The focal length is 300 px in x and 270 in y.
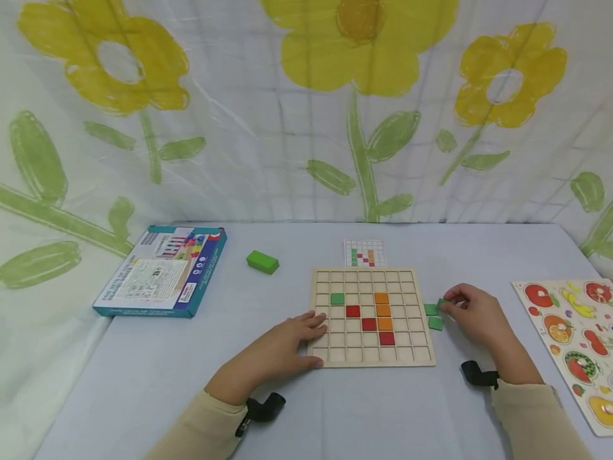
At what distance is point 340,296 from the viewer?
0.60 metres

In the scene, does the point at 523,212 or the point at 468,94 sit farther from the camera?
the point at 523,212

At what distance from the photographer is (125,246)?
67.1 centimetres

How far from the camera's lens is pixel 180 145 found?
0.60 m

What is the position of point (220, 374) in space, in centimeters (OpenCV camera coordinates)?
(-11.4, 21.8, 43.0)

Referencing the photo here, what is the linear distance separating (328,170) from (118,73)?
0.37 m

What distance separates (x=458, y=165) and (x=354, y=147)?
0.747ft

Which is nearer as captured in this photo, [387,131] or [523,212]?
[387,131]

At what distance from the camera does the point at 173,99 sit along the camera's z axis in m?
0.53

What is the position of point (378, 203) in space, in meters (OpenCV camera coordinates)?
(0.169, -0.069, 0.687)

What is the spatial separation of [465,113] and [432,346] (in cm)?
46.8

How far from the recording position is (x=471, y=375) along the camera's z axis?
462 mm

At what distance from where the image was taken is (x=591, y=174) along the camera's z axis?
1.872ft

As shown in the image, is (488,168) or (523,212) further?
(523,212)

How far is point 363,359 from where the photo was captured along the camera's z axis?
509 mm

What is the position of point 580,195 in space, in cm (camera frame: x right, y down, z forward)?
(62.8, -9.0, 61.4)

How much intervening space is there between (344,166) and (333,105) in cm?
14.0

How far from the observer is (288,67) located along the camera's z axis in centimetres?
48.1

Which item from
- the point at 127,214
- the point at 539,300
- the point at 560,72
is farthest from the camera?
the point at 127,214

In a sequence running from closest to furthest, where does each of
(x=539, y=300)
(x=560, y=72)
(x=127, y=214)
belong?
(x=560, y=72)
(x=539, y=300)
(x=127, y=214)

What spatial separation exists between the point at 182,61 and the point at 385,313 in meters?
0.57

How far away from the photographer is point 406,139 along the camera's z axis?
1.774 ft

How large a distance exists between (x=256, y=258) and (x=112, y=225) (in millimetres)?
273
